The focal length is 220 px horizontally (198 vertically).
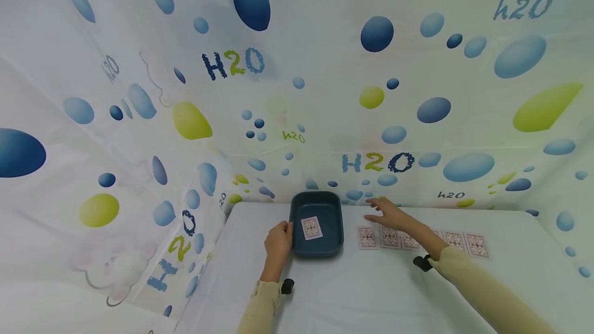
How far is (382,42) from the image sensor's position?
410mm

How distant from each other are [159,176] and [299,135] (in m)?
0.355

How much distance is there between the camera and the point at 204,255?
645mm

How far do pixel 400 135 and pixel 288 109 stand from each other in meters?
0.296

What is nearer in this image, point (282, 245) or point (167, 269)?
point (167, 269)

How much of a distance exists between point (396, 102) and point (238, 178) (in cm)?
56.6

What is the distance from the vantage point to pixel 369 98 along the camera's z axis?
0.495 metres

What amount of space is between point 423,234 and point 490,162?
33.5 centimetres

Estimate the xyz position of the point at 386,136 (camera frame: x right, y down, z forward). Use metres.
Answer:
(0.211, -0.084, 0.568)

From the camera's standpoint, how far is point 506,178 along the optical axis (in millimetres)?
680

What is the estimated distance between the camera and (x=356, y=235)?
27.55 inches

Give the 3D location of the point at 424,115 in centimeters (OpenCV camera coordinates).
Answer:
(28.0, -13.0, 51.5)

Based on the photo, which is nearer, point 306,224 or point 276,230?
point 276,230

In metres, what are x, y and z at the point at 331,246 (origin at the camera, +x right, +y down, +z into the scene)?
(0.087, 0.271, 0.678)

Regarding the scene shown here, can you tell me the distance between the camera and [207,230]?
2.139 feet

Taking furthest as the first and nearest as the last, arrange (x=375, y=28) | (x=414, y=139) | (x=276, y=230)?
(x=276, y=230)
(x=414, y=139)
(x=375, y=28)

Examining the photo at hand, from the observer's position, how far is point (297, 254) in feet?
2.182

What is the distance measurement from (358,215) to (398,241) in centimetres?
14.5

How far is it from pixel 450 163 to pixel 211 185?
725 mm

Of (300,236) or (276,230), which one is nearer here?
(276,230)

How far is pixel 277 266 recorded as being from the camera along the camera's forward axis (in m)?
0.537

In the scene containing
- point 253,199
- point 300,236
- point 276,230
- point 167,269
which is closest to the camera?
point 167,269

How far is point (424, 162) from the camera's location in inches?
24.54
